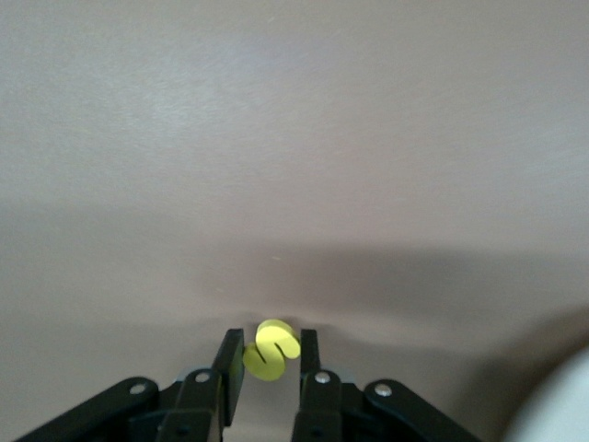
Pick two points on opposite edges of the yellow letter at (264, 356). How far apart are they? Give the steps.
Physical size ≈ 2.5 cm
Endpoints: (251, 372), (290, 327)
Apparent size = √((290 - 251)² + (372 - 327)²) = 60 px
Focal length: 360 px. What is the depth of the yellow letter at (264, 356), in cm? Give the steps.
Depth = focal length · physical size / apparent size = 360 · 2.5 / 60 = 15.0 cm
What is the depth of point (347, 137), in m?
0.171
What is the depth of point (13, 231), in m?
0.180
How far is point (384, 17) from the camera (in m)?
0.165
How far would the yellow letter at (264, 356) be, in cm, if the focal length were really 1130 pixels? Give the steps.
Depth = focal length · physical size / apparent size = 1130 · 2.5 / 60 = 47.1 cm
